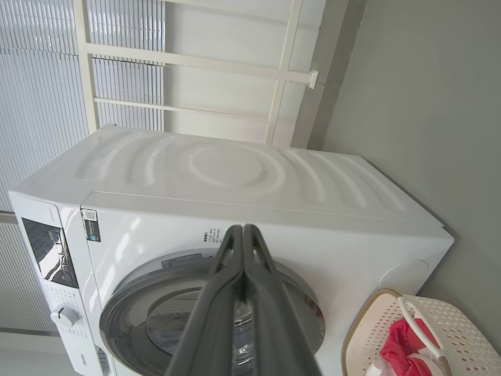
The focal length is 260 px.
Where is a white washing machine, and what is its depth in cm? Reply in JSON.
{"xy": [128, 208], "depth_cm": 45.6}
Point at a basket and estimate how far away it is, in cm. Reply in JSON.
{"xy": [469, 359], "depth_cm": 37.1}
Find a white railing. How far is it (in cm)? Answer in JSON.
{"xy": [279, 73], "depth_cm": 117.5}
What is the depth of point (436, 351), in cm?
36.8
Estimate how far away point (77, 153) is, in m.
0.597
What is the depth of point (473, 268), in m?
0.474
